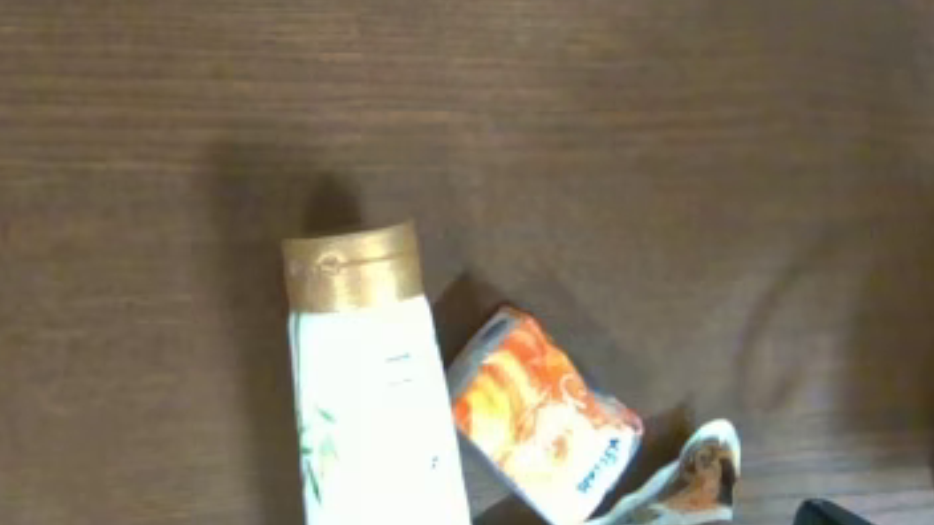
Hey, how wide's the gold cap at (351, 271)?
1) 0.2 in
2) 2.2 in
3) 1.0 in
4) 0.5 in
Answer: 3
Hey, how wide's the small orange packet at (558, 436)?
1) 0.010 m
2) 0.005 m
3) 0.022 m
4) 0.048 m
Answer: 4
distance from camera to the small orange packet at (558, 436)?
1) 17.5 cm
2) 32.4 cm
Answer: 2
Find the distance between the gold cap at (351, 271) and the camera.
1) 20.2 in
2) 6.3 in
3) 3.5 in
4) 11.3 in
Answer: 4
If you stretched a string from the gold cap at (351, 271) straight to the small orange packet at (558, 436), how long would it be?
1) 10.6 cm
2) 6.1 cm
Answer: 1
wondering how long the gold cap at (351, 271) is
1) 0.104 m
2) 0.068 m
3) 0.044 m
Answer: 3
